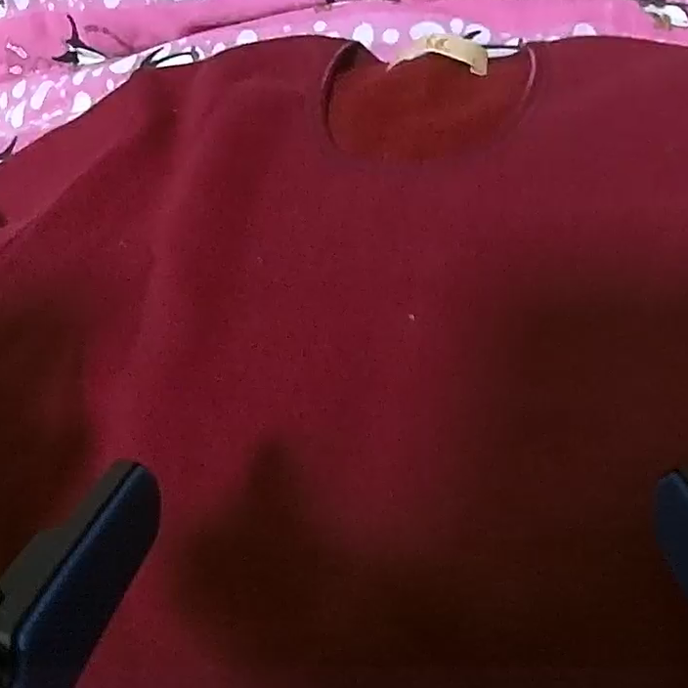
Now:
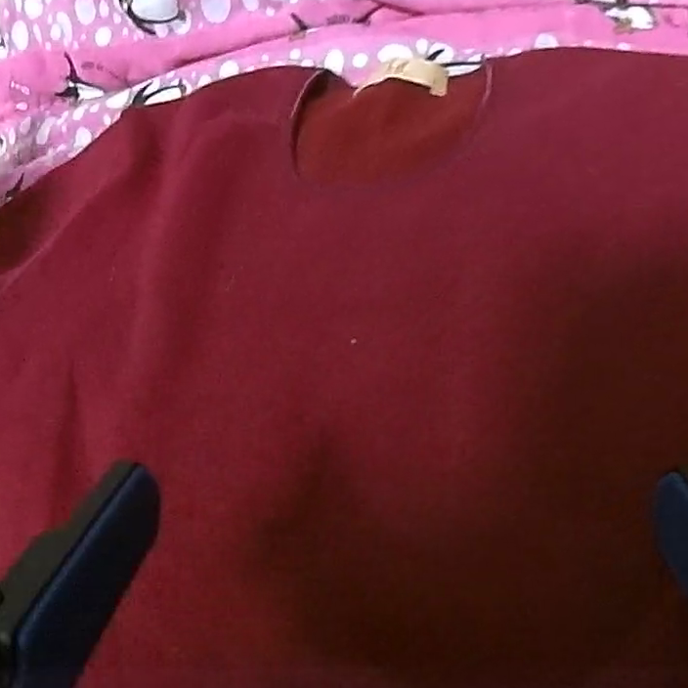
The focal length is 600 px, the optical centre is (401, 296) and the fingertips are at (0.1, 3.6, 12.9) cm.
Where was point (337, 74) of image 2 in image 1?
[367, 48]
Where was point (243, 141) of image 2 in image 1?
[270, 108]
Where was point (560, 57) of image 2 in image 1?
[605, 44]
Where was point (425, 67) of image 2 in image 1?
[464, 46]
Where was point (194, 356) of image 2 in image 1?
[223, 330]
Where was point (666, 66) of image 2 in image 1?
out of view
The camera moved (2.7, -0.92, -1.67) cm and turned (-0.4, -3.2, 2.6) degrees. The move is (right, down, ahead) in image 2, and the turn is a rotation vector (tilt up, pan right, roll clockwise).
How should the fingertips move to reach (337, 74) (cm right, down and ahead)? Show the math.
Match in image 1: (367, 48)
Lens distortion: large, but it mostly cancels out here
Without the rotation = (367, 48) rotated by (0.4, 3.2, -2.6) degrees = (389, 45)
Shift in x = 389 − 337 = 52 px
Pixels from centre = 389 − 401 = -12 px
Depth = (focal length × move right − pixels from centre × move ahead) / shift = (600 × 2.7 − (-12) × (-1.67)) / 52 = (1620 − 20.04) / 52 = 1599.96 / 52 = 30.8 cm
Right of the camera ≈ -3.5 cm
Down from the camera ≈ -12.0 cm
Offset = (right, down, depth) − fingertips = (-3.5, -12.0, 30.8) − (0.1, 3.6, 12.9) = (-3.6, -15.6, 17.9) cm
Between the fingers? no
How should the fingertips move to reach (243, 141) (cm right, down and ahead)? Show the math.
Match in image 1: (270, 108)
Lens distortion: small
Without the rotation = (270, 108) rotated by (0.4, 3.2, -2.6) degrees = (296, 111)
Shift in x = 296 − 243 = 53 px
Pixels from centre = 296 − 401 = -105 px
Depth = (focal length × move right − pixels from centre × move ahead) / shift = (600 × 2.7 − (-105) × (-1.67)) / 53 = (1620 − 175.35) / 53 = 1444.65 / 53 = 27.3 cm
Right of the camera ≈ -7.5 cm
Down from the camera ≈ -7.4 cm
Offset = (right, down, depth) − fingertips = (-7.5, -7.4, 27.3) − (0.1, 3.6, 12.9) = (-7.6, -11.0, 14.4) cm
Between the fingers? no
